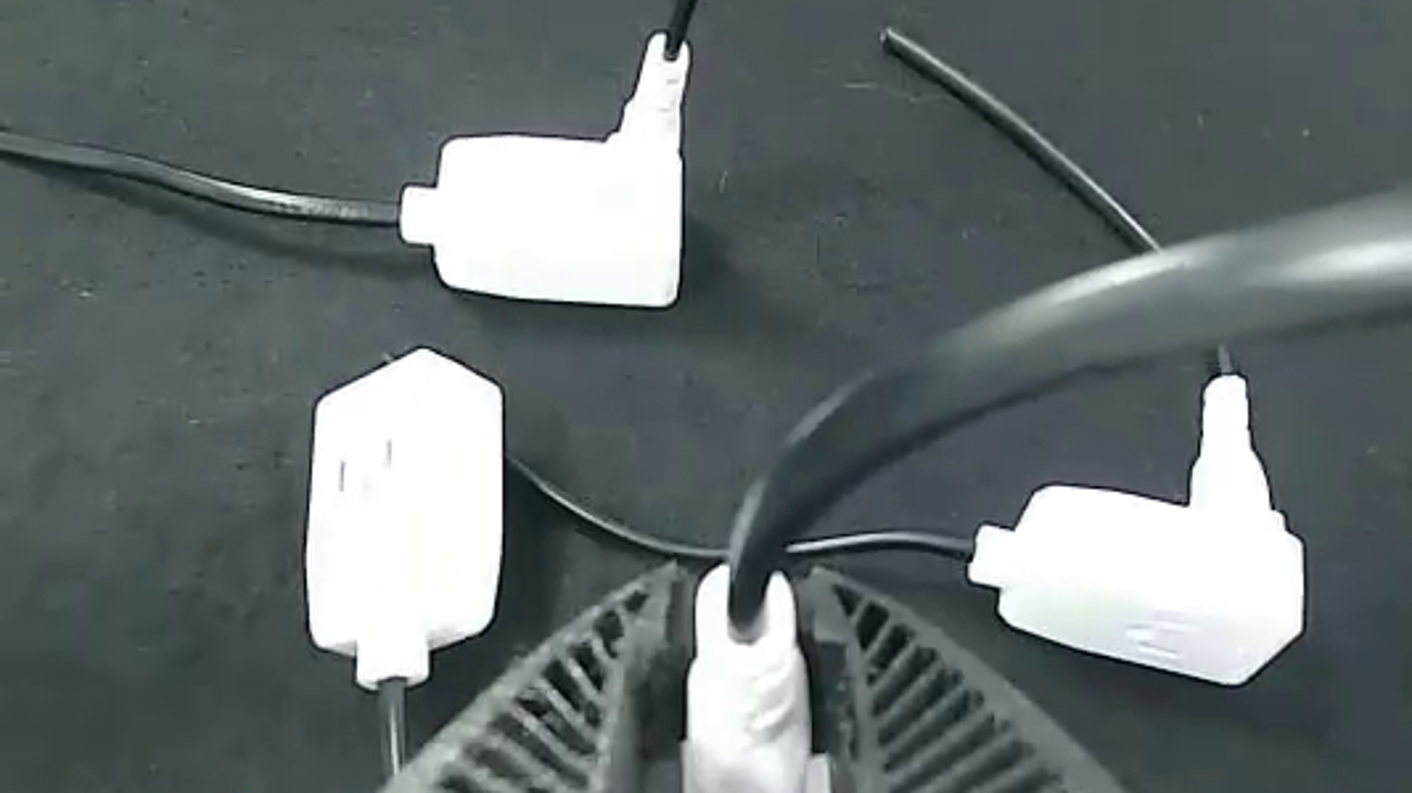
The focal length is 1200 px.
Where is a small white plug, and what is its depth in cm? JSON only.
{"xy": [752, 759], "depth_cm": 11.9}
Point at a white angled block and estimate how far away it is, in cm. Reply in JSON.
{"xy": [1151, 582], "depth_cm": 20.5}
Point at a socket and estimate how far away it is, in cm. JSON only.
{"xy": [403, 495], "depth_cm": 20.3}
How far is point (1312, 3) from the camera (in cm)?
31.7
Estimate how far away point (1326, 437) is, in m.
0.253
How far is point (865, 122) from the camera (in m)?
0.284
